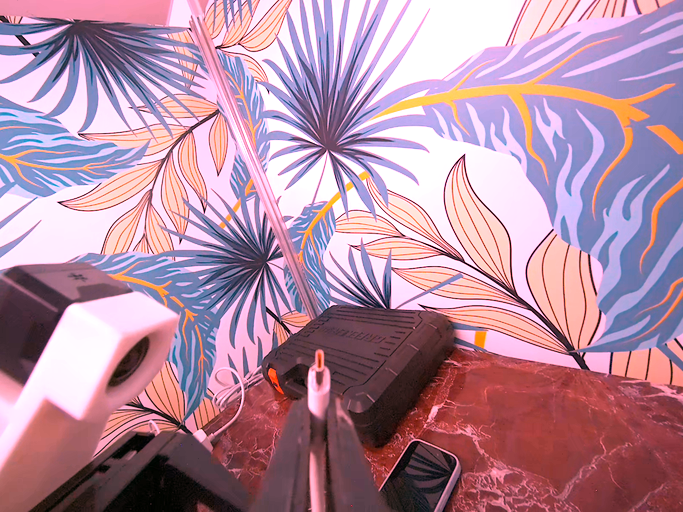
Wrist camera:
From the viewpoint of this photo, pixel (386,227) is 64.2cm away.
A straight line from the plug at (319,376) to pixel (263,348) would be 83.0cm long.
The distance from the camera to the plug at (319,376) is 8.6cm.
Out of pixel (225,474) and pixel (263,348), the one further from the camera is pixel (263,348).
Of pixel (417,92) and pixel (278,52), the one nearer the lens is pixel (417,92).
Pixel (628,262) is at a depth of 40.4cm.
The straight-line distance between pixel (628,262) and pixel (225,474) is 50.8cm.
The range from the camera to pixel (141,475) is 11.5cm.
